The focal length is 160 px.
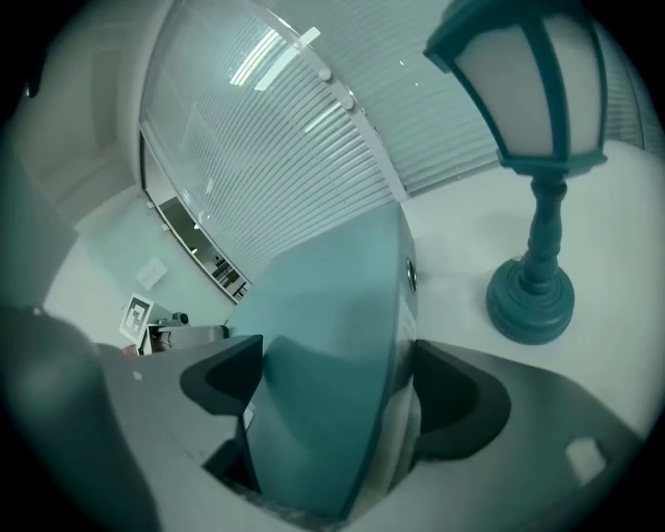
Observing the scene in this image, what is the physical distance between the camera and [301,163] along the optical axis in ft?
1.426

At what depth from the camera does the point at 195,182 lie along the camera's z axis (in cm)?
63.2

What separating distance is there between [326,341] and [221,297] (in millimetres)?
2066

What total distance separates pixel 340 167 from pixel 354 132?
0.105 metres

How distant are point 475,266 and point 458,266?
0.019 metres

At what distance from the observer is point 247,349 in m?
0.063

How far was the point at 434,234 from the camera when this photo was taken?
0.712 ft

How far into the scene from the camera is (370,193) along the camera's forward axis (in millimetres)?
427

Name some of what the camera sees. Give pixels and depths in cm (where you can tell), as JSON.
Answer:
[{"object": "small teal lantern lamp", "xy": [535, 155]}, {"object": "folder", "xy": [334, 302], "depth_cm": 8.5}]

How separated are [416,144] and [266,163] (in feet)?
1.533

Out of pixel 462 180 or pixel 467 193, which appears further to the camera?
pixel 462 180

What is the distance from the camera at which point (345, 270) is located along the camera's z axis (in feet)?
0.324

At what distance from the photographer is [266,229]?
0.666 m

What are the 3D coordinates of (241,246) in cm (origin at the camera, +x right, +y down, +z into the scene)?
(-52.6, -9.9, 82.2)

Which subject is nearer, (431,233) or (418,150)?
(431,233)

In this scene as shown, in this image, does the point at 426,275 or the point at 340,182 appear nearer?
the point at 426,275

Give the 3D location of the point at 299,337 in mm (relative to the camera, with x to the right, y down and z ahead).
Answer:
(-18, 40, 81)

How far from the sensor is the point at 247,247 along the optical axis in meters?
0.805
